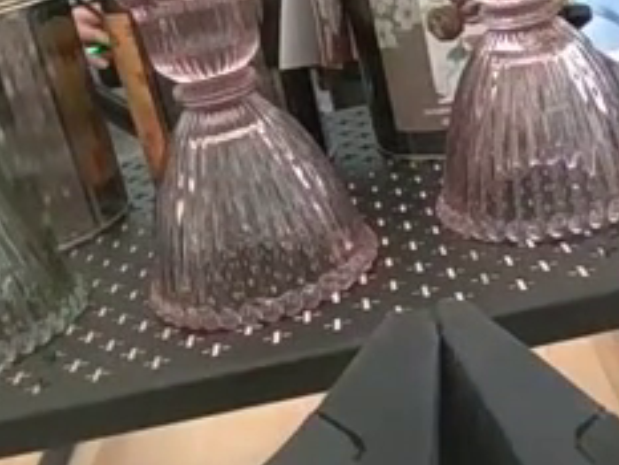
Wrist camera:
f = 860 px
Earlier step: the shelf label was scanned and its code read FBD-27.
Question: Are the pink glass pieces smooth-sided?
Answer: No, their sides are ribbed

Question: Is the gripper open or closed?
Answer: Closed

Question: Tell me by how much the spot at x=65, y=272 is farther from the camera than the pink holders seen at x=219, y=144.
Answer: 1.6 inches

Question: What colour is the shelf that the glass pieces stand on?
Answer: Dark grey or black

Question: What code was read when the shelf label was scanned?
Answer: The shelf label's code was FBD-27.

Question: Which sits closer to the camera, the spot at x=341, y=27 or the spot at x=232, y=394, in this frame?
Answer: The spot at x=232, y=394

